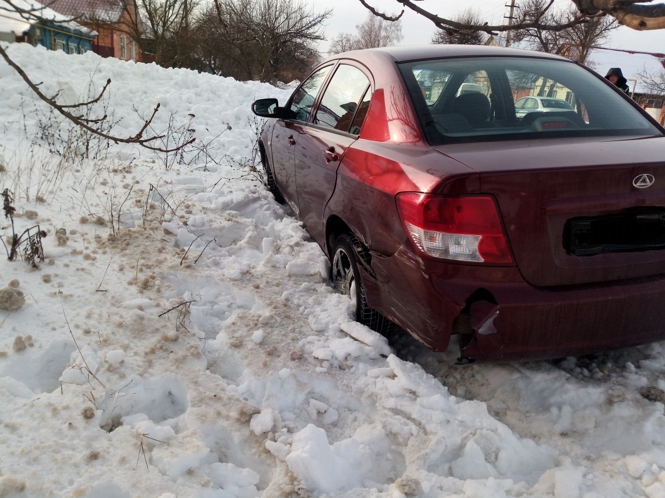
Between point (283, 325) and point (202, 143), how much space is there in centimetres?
595

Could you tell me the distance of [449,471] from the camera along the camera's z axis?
2.08 metres

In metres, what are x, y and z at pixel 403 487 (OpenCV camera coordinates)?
(0.28, 0.95, 1.92)

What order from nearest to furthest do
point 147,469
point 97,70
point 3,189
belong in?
point 147,469
point 3,189
point 97,70

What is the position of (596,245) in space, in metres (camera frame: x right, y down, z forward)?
(1.16, -0.01, 2.12)

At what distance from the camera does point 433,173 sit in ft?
6.91

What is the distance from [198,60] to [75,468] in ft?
70.3

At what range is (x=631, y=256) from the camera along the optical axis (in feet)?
7.16

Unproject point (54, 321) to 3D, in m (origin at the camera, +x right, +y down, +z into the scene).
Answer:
(-1.58, 0.41, 2.74)

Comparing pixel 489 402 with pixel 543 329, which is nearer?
pixel 543 329

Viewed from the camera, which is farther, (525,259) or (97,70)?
(97,70)

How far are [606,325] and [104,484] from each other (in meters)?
2.20

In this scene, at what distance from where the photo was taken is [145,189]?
5.21 m

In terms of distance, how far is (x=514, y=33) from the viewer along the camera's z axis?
4527 mm

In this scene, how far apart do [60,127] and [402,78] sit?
6.68 m

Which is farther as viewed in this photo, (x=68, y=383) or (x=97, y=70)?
(x=97, y=70)

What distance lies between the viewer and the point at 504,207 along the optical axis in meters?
2.03

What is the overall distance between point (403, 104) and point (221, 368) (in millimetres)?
1773

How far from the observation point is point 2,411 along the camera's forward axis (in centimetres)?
207

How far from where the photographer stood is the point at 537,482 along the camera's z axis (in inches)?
78.7

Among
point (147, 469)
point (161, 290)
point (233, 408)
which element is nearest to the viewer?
point (147, 469)

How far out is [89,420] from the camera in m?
2.11

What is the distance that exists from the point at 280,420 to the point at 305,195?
201 centimetres
